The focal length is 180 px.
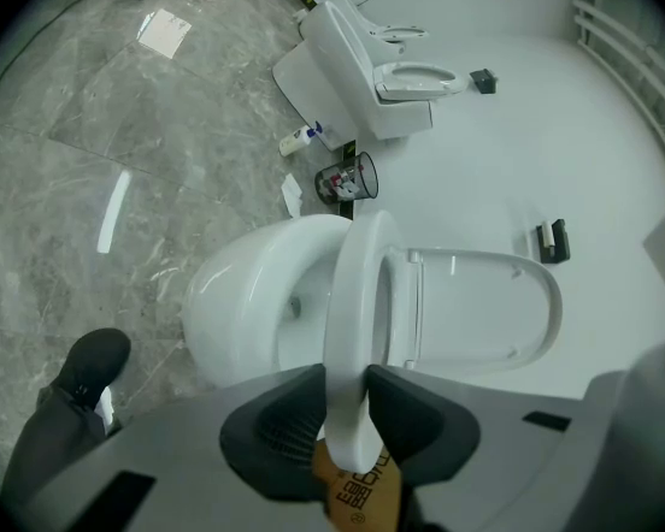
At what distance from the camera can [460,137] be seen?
0.790 metres

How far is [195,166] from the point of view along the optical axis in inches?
17.16

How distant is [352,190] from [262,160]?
1.558 feet

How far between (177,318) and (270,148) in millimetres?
690

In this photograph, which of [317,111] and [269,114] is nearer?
[269,114]

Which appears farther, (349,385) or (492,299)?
(492,299)

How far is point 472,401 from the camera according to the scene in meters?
0.047

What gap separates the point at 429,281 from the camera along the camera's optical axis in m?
0.539

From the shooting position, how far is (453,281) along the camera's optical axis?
20.13 inches

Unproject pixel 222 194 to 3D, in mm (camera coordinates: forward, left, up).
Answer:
(513, 345, 225)

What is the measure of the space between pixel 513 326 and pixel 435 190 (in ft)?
2.374

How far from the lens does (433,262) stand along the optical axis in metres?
0.541

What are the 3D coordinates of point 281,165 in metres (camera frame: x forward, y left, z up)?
(0.724, 0.222, 0.430)

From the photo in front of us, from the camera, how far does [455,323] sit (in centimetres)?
49.3

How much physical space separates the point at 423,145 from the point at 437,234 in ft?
1.919

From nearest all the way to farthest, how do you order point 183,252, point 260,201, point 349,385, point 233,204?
point 349,385
point 183,252
point 233,204
point 260,201

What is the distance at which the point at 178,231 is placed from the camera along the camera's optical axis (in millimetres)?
407

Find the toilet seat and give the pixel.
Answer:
[358, 290]

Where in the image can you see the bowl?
[243,314]

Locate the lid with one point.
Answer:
[478,307]
